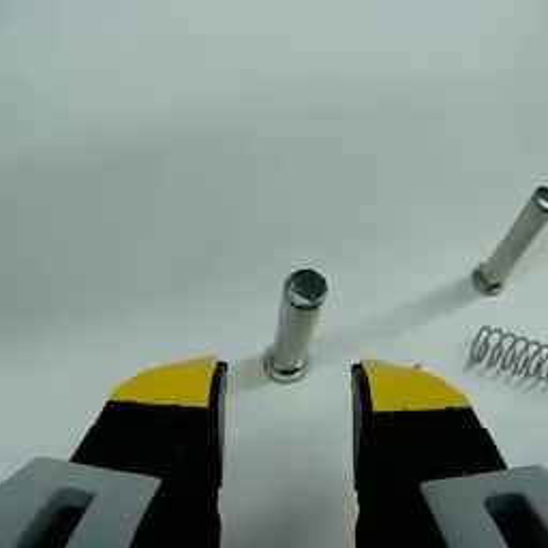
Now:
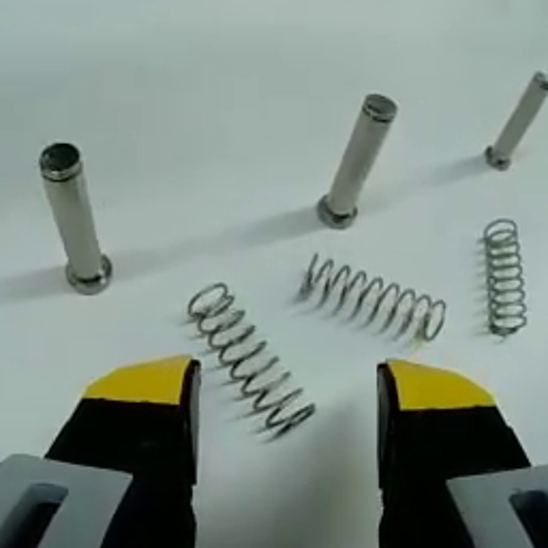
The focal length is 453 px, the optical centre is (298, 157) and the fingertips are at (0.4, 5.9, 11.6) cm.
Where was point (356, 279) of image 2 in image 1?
[515, 343]
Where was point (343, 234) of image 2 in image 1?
[496, 301]
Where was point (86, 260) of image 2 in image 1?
[298, 359]
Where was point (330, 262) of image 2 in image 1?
[495, 330]
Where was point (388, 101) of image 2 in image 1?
out of view
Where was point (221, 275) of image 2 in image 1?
[402, 352]
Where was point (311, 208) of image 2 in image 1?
[466, 279]
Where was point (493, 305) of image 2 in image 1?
out of view
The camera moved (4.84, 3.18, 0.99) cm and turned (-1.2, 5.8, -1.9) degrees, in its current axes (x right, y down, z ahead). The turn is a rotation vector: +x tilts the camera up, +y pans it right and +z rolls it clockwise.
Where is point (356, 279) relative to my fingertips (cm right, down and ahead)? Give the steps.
Same point in image 1: (515, 343)
Lens distortion: too large to triangulate
Depth ≈ 15.8 cm
Right of the camera ≈ 2.1 cm
Down from the camera ≈ 4.4 cm
Offset = (right, down, depth) - fingertips = (2.1, 4.4, 15.8) - (0.4, 5.9, 11.6) = (1.7, -1.5, 4.2) cm
Is that point where the fingertips would close? no
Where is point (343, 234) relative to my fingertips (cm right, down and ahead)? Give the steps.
Same point in image 1: (496, 301)
Lens distortion: too large to triangulate
Depth ≈ 18.0 cm
Right of the camera = (x - centre x) * depth / focal length = (343 - 298) * 18.0 / 453 = 1.8 cm
Down from the camera = (y - centre y) * depth / focal length = (234 - 157) * 18.0 / 453 = 3.1 cm
Offset = (right, down, depth) - fingertips = (1.8, 3.1, 18.0) - (0.4, 5.9, 11.6) = (1.4, -2.8, 6.4) cm
Is that point where the fingertips would close? no
